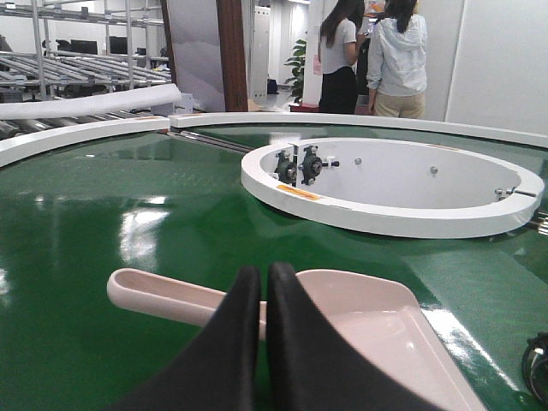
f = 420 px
Operator: What's the depth to the spot at [83, 346], in centimetres? No need to be exact. Use a full sentence.
Robot: Along the camera's viewing axis, the spot at [83, 346] is 37cm out.
Operator: Which one is more in the foreground, the spot at [240, 99] or the spot at [129, 173]? Use a full sentence.
Robot: Weighing the spot at [240, 99] against the spot at [129, 173] for camera distance, the nearer is the spot at [129, 173].
Operator: Looking at this photo, what's the depth of the spot at [273, 359], in centimetres? No need to be exact. Use a full sentence.
Robot: The spot at [273, 359] has a depth from the camera of 10cm.
Operator: Depth estimate for the spot at [419, 338], please. Report lengths in centimetres. No need to be exact. Use a full sentence.
Robot: The camera is separated from the spot at [419, 338] by 40cm.
Operator: What is the depth value of the spot at [427, 280], in centimetres? No need to be exact. Use a full sentence.
Robot: In this image, the depth of the spot at [427, 280] is roughly 51cm.
